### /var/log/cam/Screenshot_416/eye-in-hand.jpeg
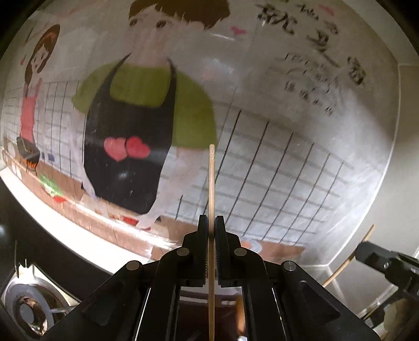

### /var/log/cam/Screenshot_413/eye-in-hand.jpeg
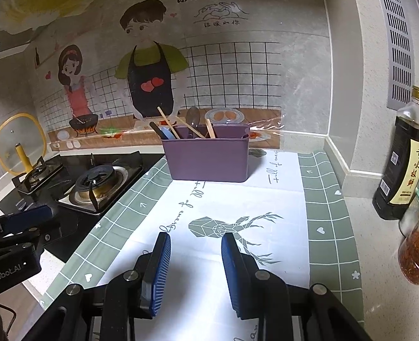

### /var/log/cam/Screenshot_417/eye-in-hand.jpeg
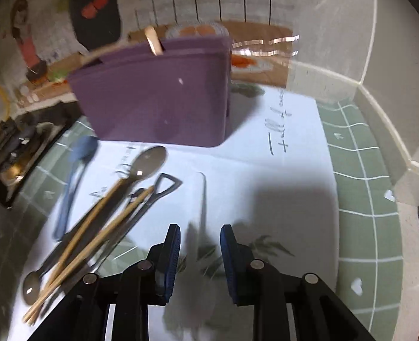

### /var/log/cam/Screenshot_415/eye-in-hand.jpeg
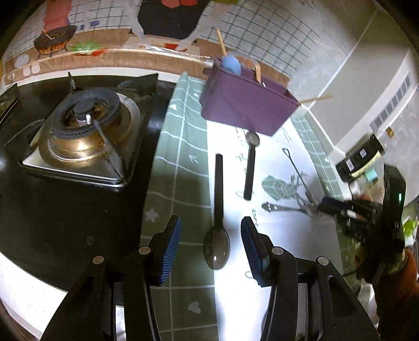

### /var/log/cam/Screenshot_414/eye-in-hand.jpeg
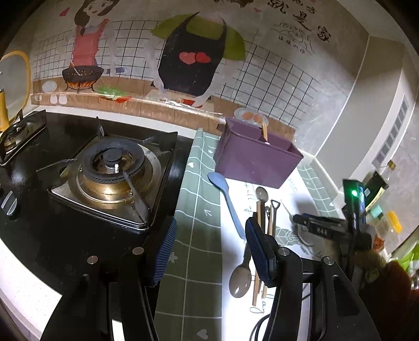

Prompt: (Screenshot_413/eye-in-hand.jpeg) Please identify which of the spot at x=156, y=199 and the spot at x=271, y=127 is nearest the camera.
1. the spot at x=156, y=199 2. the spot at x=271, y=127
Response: 1

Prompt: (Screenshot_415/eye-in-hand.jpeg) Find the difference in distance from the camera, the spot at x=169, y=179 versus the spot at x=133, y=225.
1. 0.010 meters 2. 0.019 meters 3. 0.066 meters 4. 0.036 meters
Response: 4

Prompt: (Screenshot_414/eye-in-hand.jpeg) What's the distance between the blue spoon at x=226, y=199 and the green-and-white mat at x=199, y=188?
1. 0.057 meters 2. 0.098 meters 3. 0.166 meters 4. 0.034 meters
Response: 1

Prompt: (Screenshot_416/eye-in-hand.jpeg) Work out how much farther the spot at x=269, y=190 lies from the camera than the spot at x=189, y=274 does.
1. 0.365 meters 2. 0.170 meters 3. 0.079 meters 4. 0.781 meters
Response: 2

